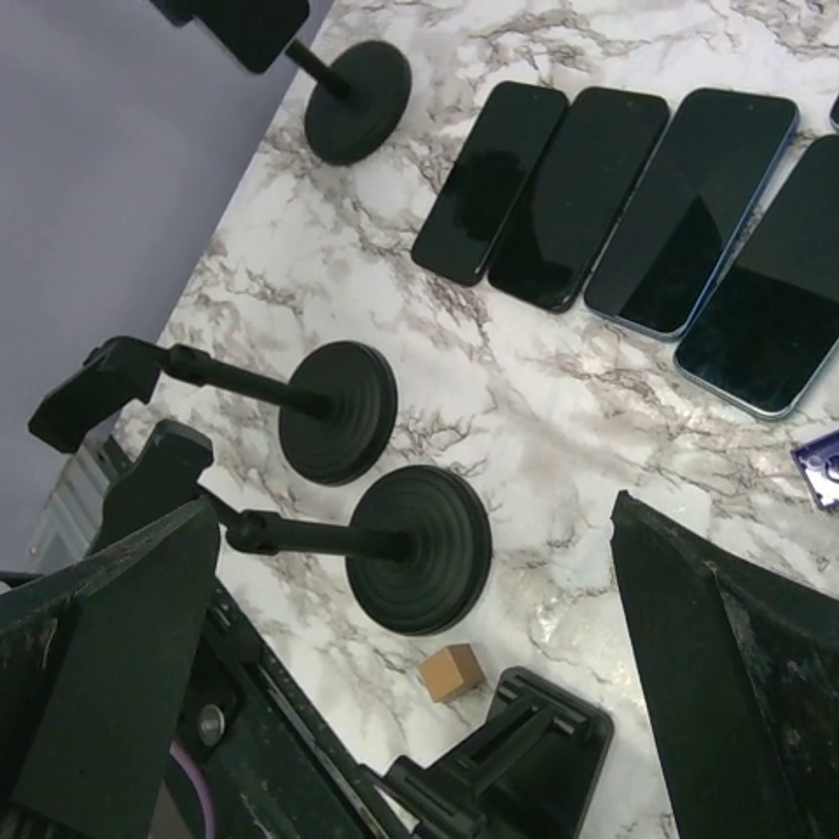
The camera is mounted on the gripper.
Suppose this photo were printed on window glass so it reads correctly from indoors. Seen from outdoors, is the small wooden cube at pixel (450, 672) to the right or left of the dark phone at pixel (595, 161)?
right
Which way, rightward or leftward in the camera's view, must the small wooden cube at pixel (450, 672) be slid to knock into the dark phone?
rightward
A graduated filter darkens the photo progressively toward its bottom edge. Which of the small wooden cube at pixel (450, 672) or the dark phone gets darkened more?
the small wooden cube
